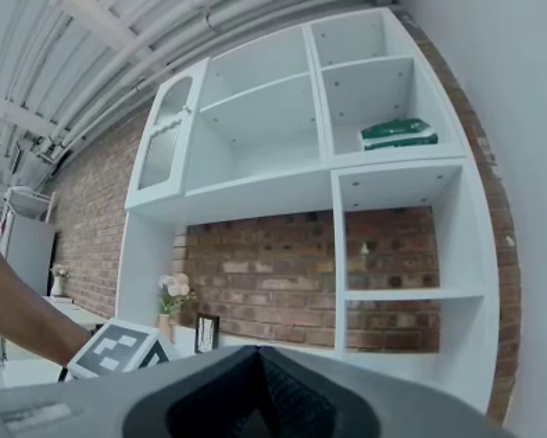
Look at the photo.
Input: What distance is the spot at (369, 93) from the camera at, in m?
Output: 0.597 m.
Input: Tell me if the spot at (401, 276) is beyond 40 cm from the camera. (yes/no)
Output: Yes.
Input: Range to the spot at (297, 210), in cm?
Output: 69.9 cm.
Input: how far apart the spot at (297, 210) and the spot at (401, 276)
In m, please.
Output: 0.399 m.
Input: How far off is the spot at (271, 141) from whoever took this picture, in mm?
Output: 837 mm.
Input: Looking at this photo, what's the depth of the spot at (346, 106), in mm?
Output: 657 mm.
